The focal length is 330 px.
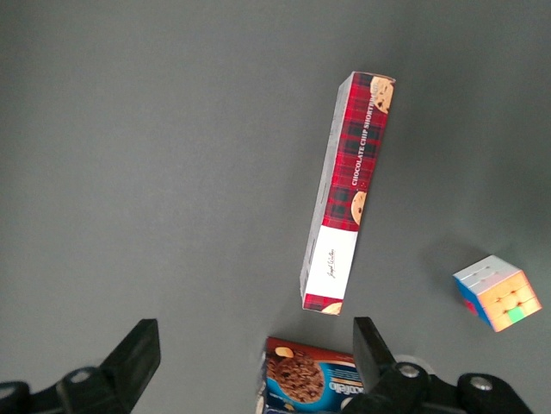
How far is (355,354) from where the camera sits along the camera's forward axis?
5.57 inches

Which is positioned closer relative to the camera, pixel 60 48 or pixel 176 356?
pixel 60 48

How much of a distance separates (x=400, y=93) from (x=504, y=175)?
164 millimetres

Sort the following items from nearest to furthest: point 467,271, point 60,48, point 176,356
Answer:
point 60,48, point 467,271, point 176,356

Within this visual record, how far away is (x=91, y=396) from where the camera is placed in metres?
0.093

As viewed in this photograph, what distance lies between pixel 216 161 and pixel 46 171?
0.201 metres

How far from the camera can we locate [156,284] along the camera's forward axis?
0.425 m

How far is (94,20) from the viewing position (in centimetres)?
36.0

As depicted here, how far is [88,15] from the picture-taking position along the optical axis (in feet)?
1.176

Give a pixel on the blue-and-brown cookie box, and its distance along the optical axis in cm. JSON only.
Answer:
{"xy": [306, 379], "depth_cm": 38.6}

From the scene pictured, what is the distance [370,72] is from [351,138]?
0.120 metres

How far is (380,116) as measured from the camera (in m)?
0.303

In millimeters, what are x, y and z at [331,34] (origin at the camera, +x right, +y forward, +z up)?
(58, 367, 195)

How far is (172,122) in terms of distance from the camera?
384mm

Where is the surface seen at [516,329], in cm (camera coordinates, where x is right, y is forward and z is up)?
(32.1, 44.7, -15.8)

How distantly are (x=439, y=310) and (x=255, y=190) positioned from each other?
0.289 metres

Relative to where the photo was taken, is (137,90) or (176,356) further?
(176,356)

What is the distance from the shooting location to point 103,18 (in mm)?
359
